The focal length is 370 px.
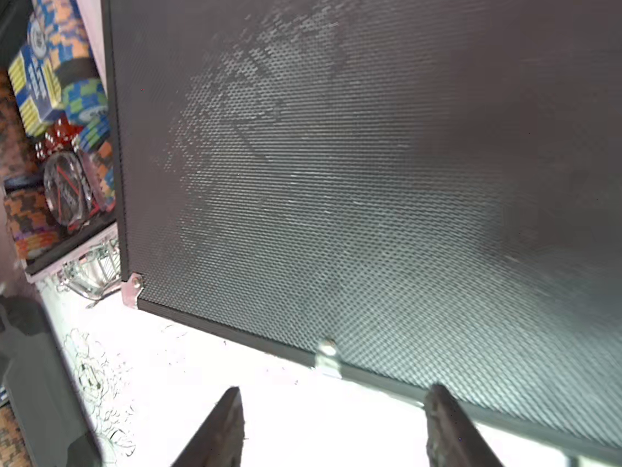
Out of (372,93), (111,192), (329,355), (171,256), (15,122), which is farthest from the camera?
(15,122)

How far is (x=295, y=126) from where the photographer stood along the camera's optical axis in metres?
0.158

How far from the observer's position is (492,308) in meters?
0.128

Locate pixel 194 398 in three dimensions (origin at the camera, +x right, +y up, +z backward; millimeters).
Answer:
(-95, -126, -330)

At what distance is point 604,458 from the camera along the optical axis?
0.386 feet

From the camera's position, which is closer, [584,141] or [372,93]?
[584,141]

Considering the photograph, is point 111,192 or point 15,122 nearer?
point 111,192

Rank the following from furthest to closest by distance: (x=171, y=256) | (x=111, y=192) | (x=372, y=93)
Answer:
(x=111, y=192) > (x=171, y=256) > (x=372, y=93)

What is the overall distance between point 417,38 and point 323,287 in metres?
0.100

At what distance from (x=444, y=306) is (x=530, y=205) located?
4.5 centimetres

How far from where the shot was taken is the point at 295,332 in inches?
6.95

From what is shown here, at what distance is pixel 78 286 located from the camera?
0.403 m

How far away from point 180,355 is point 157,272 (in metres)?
0.130

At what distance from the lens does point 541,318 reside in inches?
4.73

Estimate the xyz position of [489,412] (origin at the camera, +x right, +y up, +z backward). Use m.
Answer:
(0.064, -0.059, -0.135)

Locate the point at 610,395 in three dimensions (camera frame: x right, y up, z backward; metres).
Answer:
(0.093, -0.046, -0.114)

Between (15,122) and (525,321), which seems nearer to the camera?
(525,321)

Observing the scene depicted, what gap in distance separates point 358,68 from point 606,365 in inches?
4.88

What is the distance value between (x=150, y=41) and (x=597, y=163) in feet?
0.688

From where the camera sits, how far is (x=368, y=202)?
146mm

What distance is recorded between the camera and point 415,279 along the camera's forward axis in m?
0.141

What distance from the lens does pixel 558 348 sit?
0.119 meters

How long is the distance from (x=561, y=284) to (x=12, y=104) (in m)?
0.461
